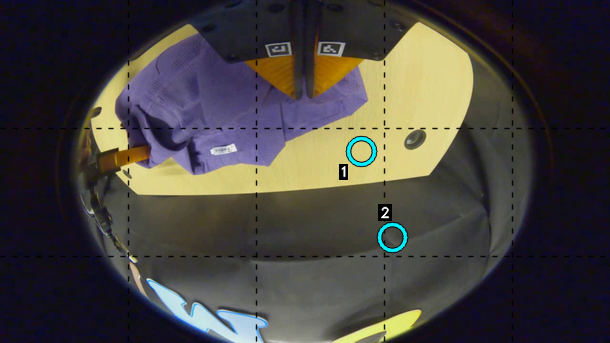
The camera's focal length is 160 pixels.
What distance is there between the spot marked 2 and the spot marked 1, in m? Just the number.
0.250
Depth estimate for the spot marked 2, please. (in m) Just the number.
0.293
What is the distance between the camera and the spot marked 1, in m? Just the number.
0.290
